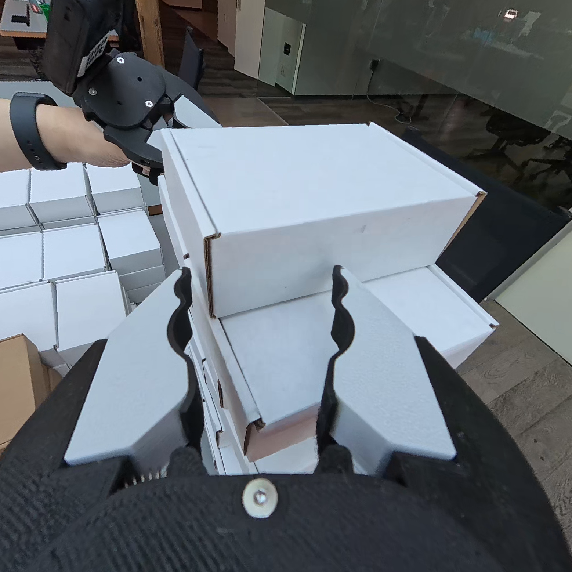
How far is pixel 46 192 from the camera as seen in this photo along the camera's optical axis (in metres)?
0.602

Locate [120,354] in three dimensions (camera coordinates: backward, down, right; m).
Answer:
(-0.080, 0.020, -0.048)

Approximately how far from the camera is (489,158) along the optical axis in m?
3.708

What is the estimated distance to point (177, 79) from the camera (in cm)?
26.8

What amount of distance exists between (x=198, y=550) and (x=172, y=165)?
0.154m

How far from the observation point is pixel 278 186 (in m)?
0.144

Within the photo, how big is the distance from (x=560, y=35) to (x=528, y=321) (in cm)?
150.8

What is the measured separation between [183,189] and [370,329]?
4.04 inches

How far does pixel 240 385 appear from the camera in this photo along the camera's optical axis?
0.404 feet

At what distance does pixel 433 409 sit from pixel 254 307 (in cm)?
9.4

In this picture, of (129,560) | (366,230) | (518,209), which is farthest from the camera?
(518,209)

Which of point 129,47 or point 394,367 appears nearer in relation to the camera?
point 394,367

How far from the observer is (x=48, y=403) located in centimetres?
6.6

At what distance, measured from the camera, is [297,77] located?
4150mm

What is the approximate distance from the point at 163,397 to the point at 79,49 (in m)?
0.251

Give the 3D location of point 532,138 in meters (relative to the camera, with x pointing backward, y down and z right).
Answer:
(-2.150, -0.993, 1.641)

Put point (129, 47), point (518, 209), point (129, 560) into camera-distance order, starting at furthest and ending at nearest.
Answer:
point (129, 47), point (518, 209), point (129, 560)

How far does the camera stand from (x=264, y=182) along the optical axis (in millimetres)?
144

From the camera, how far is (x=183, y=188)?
132 millimetres

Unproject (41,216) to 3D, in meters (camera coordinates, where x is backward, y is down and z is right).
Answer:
(-0.599, -0.148, -0.529)

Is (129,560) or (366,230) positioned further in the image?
(366,230)

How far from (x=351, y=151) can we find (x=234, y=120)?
3831 millimetres

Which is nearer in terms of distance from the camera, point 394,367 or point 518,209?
point 394,367
